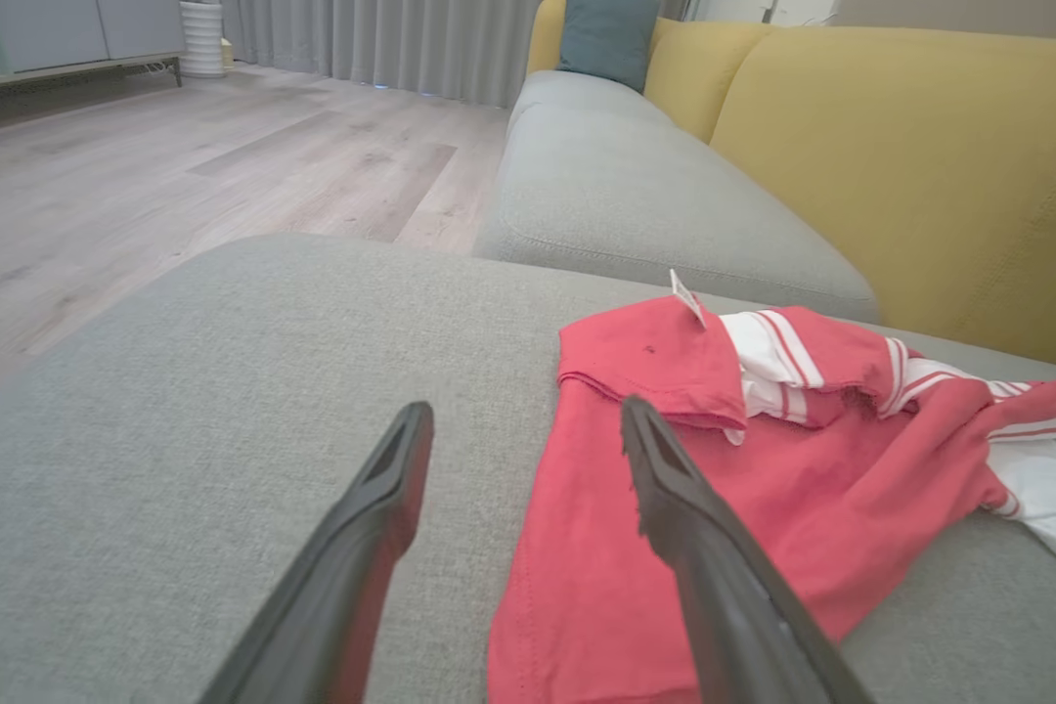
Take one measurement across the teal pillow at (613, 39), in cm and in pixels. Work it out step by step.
True size ≈ 43.8 cm
Endpoints: (563, 29), (649, 46)
Size in pixels = √((649 − 563)² + (46 − 29)²) = 88 px
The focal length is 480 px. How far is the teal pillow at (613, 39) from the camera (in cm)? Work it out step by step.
Distance from the camera = focal length × true size ÷ size in pixels = 480 × 43.8 ÷ 88 = 238.9 cm
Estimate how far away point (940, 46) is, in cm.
69.3
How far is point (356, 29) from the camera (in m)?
3.146
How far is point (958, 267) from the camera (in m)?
0.590
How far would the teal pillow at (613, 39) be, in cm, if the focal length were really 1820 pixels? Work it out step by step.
Distance from the camera = focal length × true size ÷ size in pixels = 1820 × 43.8 ÷ 88 = 905.9 cm
